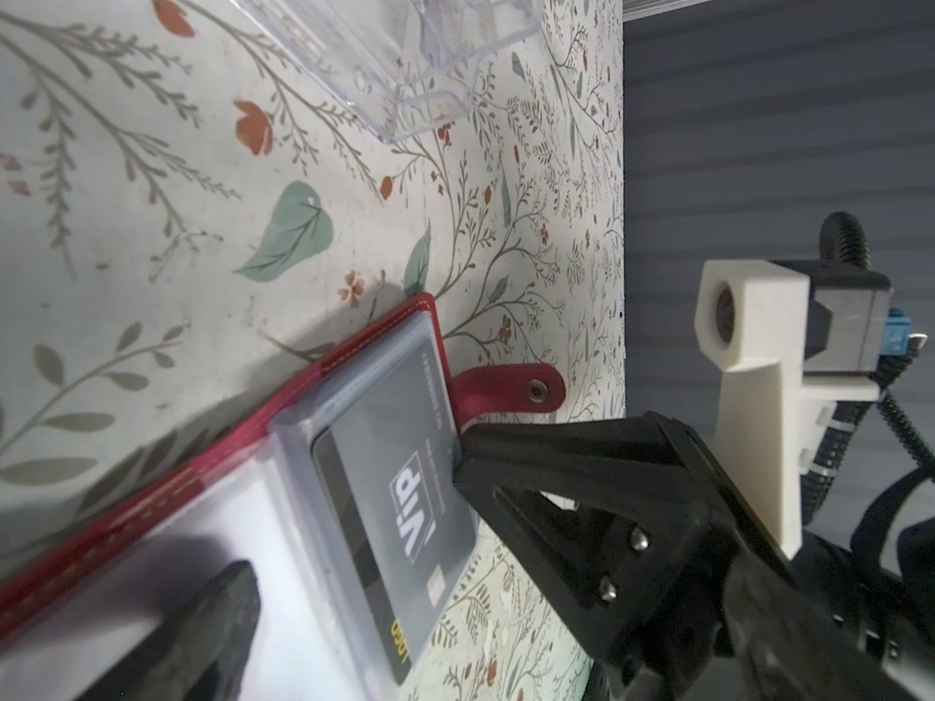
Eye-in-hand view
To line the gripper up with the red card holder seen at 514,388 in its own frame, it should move 1.0 cm to the right and 2.3 cm down.
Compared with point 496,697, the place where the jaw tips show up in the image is higher.
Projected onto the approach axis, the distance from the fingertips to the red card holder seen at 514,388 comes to 9.5 cm.
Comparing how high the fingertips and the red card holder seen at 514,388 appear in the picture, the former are lower.
